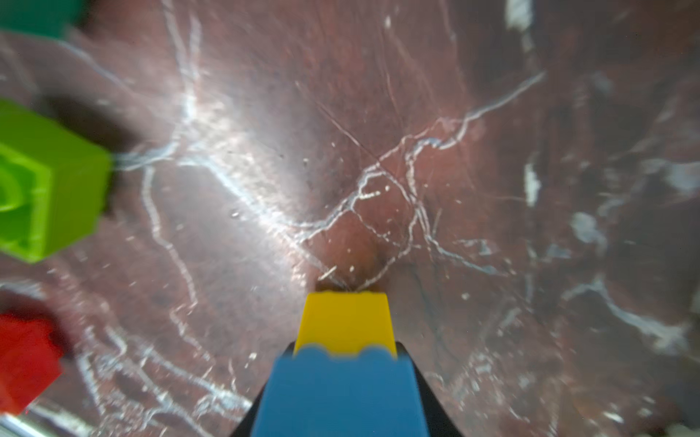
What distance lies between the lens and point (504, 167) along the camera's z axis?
0.083m

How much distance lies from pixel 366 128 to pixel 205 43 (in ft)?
0.173

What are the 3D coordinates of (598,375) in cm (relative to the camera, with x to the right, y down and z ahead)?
(12.3, 7.3, 11.8)

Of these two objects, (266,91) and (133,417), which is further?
(133,417)

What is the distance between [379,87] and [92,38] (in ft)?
0.282

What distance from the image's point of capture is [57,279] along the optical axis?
10.7 centimetres

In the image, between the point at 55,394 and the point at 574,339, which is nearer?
the point at 574,339

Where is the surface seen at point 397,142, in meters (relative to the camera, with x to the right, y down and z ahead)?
(0.017, -0.022, 0.081)

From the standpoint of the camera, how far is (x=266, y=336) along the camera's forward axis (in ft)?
0.381

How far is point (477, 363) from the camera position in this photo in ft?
0.389

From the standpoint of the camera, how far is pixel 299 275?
10.2 centimetres

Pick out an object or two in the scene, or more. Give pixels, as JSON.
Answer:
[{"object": "blue plastic brick", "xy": [341, 397]}, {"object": "yellow plastic brick", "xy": [347, 322]}]

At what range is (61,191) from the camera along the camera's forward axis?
70mm

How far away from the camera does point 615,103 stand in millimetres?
74

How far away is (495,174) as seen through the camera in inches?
3.29

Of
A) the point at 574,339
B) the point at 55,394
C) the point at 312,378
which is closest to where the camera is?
the point at 312,378

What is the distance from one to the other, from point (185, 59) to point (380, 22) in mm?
58

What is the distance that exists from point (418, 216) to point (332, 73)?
0.053m
